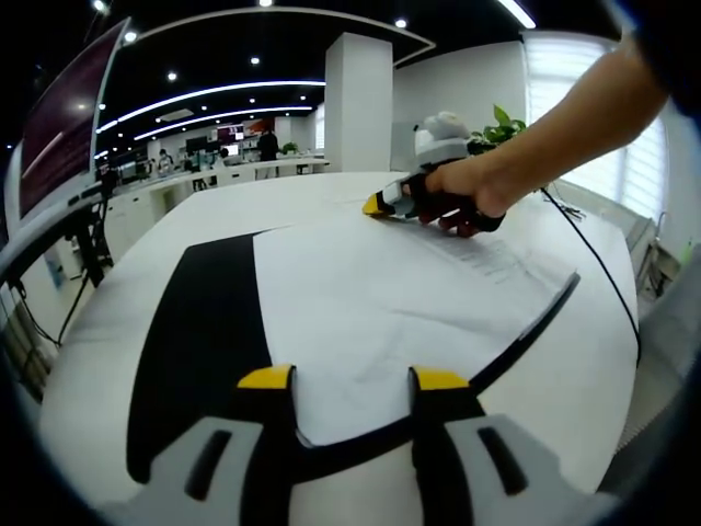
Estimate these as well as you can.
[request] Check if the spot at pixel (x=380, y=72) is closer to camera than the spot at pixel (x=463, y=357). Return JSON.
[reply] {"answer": false}
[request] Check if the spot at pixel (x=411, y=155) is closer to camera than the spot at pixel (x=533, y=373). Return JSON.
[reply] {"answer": false}
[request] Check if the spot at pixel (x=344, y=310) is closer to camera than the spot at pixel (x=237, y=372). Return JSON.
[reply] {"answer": false}
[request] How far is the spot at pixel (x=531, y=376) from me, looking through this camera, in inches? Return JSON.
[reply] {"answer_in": 4.1}
